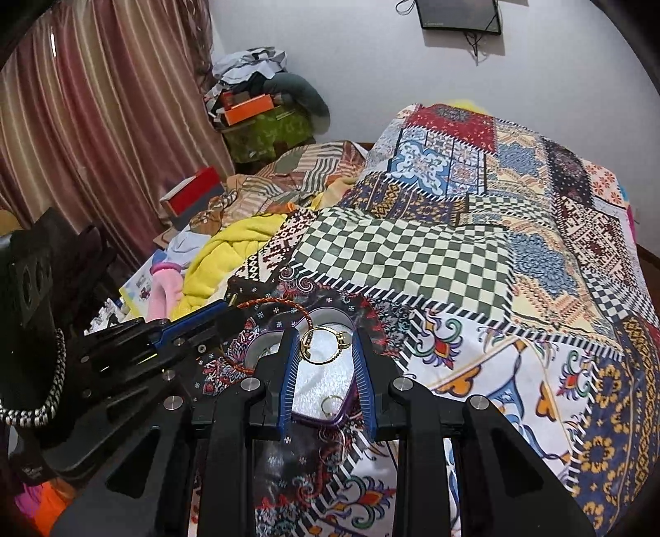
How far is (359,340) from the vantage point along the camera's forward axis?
0.365 ft

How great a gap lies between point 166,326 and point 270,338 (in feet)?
0.330

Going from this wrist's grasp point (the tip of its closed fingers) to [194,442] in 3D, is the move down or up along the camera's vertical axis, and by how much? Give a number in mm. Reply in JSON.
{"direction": "down", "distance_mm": 18}

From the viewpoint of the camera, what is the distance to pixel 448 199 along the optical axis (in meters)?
0.431

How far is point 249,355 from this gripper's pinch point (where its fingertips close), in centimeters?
10.6

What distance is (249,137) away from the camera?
136.0 centimetres

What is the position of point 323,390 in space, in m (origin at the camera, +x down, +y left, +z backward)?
(0.089, -0.001, -0.181)

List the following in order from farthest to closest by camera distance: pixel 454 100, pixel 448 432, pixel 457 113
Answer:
pixel 454 100
pixel 457 113
pixel 448 432

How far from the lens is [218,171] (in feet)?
5.080

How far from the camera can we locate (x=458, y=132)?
48.8 centimetres

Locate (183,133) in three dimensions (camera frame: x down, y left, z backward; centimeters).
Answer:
(-92.0, 91.3, -131.9)

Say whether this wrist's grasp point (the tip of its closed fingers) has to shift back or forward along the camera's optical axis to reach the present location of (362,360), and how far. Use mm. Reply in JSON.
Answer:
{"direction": "back", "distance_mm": 30}

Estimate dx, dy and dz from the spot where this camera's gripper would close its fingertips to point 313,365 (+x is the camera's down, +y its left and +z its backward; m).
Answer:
(0.038, 0.008, -0.070)

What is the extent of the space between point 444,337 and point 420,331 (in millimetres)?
23

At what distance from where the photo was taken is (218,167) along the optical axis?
1.537 metres

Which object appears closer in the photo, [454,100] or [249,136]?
[454,100]

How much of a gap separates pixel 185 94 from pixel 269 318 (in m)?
1.772

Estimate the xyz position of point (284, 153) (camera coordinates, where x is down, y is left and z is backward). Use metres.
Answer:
(-0.552, 0.171, -1.083)

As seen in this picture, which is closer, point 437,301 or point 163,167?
point 437,301

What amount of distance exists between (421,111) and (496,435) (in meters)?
0.745

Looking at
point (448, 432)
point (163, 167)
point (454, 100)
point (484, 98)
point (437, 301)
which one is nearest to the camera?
point (448, 432)

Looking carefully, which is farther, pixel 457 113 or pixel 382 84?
pixel 382 84

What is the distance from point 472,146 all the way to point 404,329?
1.706 feet

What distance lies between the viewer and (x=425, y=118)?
52.5cm

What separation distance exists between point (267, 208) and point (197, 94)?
131.2 cm

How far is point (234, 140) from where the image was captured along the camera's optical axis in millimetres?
1426

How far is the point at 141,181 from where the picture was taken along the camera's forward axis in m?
1.245
